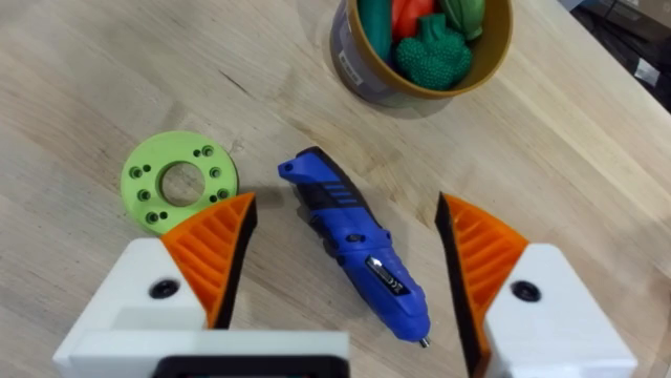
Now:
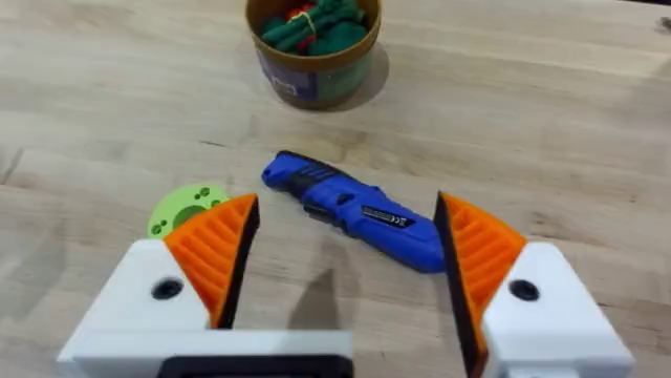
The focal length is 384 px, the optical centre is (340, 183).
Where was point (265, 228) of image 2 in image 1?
hidden
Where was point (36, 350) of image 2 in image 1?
out of view
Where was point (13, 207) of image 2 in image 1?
out of view
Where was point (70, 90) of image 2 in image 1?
out of view
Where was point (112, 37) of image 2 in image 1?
out of view
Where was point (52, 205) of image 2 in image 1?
out of view
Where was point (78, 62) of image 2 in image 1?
out of view
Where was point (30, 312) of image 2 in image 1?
out of view
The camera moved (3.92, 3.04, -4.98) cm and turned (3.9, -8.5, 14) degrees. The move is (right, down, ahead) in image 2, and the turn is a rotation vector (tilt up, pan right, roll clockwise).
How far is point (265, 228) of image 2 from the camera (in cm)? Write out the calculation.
In image 1: hidden, so can't triangulate
Estimated depth: about 31.1 cm
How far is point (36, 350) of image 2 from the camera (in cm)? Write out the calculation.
In image 1: out of view, so can't triangulate
Estimated depth: about 30.1 cm
